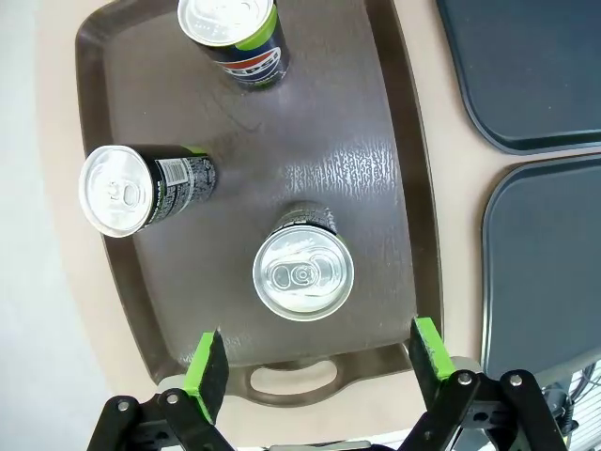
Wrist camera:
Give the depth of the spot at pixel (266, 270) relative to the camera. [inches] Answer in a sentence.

From where the picture was taken, the spot at pixel (266, 270) is about 6.6 in away.

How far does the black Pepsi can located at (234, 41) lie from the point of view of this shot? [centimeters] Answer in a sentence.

The range from the camera to the black Pepsi can located at (234, 41) is 15.0 cm.

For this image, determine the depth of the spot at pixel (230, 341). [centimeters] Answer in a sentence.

The spot at pixel (230, 341) is at a depth of 31.4 cm.

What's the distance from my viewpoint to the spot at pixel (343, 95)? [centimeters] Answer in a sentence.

The estimated depth of the spot at pixel (343, 95) from the camera is 26.2 cm.

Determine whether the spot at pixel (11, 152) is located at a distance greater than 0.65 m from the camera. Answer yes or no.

no

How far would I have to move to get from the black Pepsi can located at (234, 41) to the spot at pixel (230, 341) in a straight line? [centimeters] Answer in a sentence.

As the crow flies, the black Pepsi can located at (234, 41) to the spot at pixel (230, 341) is 26.3 cm.

